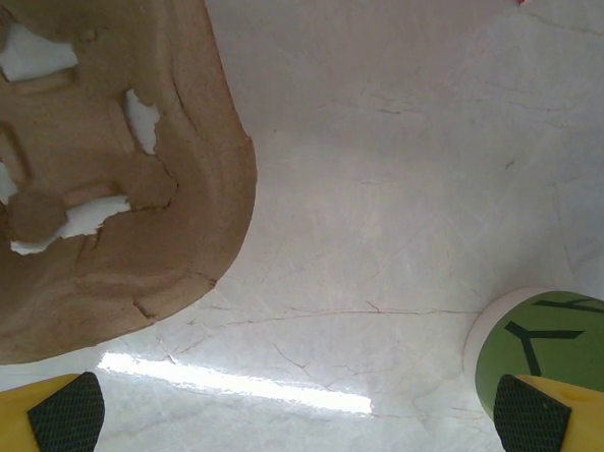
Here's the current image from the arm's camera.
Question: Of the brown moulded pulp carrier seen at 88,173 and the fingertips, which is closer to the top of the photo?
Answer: the brown moulded pulp carrier seen at 88,173

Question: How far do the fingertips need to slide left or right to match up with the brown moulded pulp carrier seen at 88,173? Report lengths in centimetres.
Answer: 7.2 cm to the left

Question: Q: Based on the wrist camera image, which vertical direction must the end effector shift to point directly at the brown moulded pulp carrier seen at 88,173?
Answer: up

